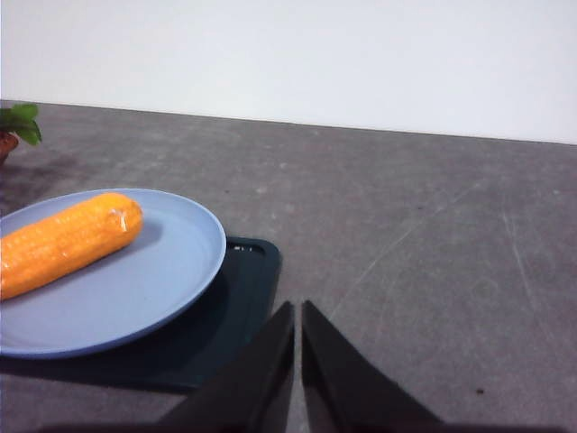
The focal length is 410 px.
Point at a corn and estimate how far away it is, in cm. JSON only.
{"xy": [60, 244], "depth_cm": 29.9}
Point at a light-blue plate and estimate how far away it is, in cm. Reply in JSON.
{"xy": [123, 297], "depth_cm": 30.5}
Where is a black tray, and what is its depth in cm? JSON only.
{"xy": [175, 358], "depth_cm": 26.3}
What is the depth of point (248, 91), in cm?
70.4
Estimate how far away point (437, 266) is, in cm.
37.1
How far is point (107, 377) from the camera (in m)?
0.247
